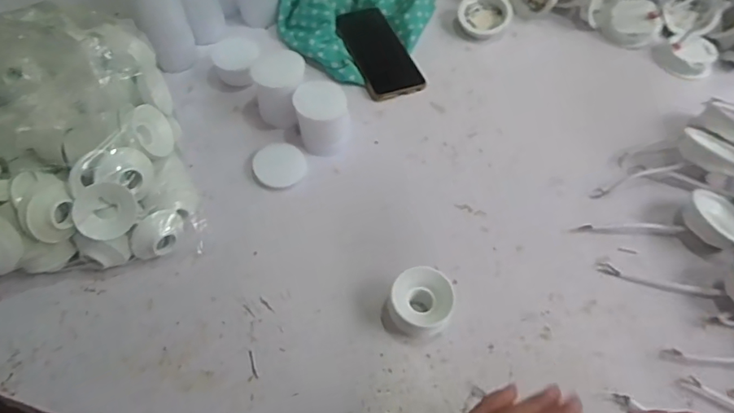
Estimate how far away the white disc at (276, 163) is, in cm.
62.7
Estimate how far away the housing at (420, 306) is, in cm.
50.7
